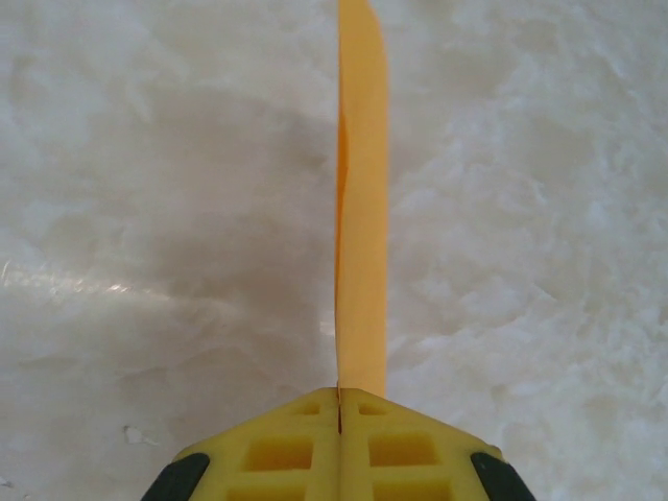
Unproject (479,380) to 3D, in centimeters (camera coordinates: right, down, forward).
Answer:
(8.4, 7.2, 23.5)

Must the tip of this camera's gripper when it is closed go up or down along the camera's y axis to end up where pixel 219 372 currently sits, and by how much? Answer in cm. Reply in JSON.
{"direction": "down", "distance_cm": 1.9}

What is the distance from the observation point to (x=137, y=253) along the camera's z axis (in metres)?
0.18

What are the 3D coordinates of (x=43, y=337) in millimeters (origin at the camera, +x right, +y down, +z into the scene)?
(-121, 35, 169)

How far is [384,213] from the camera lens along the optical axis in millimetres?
223

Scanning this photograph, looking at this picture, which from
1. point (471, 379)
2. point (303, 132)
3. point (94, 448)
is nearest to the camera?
point (94, 448)

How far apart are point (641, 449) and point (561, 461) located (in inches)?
2.73

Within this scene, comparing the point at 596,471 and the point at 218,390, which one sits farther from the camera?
the point at 596,471

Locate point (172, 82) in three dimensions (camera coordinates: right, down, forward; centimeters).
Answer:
(-7.6, -8.1, 19.2)

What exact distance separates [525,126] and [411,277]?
0.414ft

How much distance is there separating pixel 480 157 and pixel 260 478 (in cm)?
23.0

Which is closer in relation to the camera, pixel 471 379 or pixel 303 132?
pixel 303 132

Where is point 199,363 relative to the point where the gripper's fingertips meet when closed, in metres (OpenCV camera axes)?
(-0.062, 0.015, 0.095)

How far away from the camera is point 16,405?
165mm

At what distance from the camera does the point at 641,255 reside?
284mm

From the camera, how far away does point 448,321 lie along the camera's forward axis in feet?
0.76

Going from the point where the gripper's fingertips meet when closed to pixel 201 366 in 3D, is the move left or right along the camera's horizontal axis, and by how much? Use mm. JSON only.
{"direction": "left", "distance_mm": 62}

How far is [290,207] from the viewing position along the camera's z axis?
8.13 inches

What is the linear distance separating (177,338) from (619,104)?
1.064 feet

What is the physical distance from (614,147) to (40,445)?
1.211 feet

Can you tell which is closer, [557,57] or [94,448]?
[94,448]

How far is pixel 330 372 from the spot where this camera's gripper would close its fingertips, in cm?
11.7

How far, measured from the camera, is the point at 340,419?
0.246 feet

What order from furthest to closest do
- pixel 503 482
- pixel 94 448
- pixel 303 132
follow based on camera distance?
pixel 303 132 > pixel 94 448 > pixel 503 482

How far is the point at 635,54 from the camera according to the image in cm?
29.5

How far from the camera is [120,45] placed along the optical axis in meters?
0.19

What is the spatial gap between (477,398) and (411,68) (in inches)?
7.59
